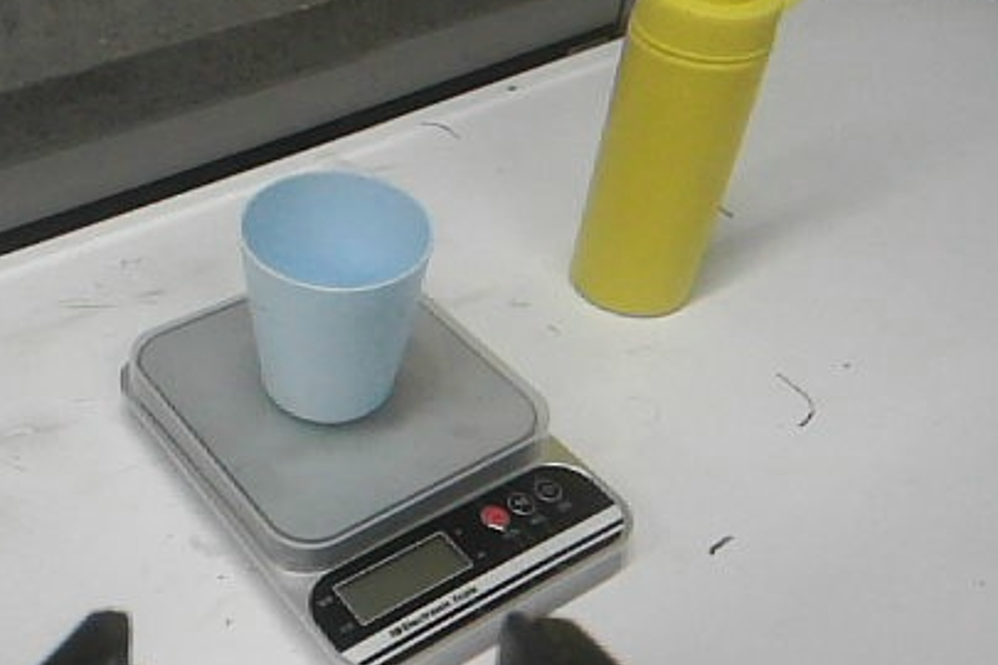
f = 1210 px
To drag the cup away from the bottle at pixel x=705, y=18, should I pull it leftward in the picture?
Yes
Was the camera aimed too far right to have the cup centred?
Yes
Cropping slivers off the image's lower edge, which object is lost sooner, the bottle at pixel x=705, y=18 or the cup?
The cup
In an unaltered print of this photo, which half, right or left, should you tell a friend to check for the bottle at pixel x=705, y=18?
Right
